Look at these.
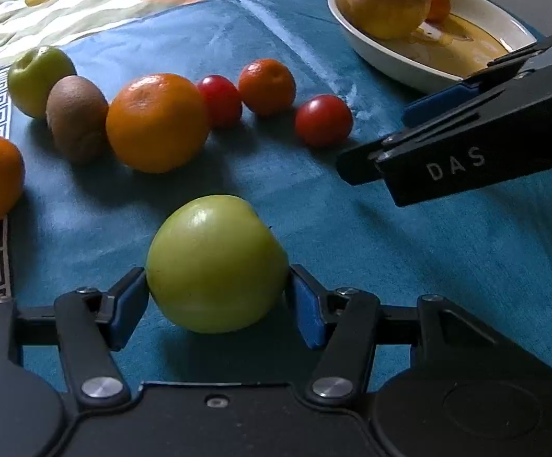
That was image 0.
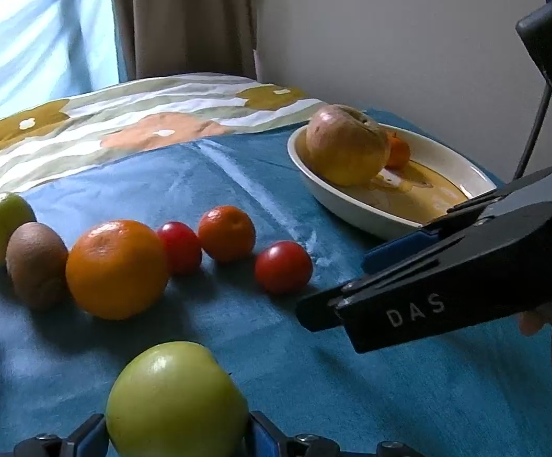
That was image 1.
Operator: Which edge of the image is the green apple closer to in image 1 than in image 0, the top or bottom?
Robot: bottom
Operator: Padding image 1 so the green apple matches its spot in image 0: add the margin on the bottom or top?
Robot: bottom
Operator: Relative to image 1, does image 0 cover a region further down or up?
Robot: down
